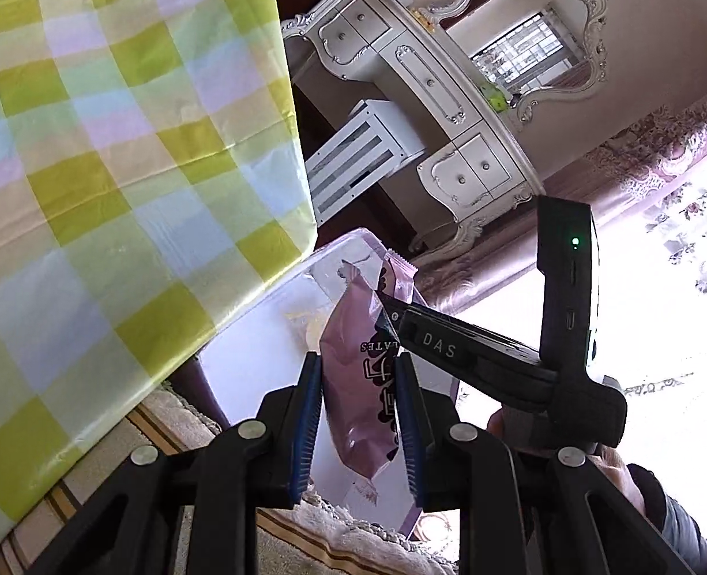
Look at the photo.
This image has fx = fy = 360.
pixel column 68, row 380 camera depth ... 12.4 cm
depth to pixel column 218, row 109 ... 26.4 cm
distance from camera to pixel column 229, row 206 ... 25.6 cm
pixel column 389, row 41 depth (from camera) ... 108.7 cm
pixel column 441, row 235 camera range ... 179.3 cm
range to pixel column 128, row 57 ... 21.3 cm
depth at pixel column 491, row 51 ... 347.4 cm
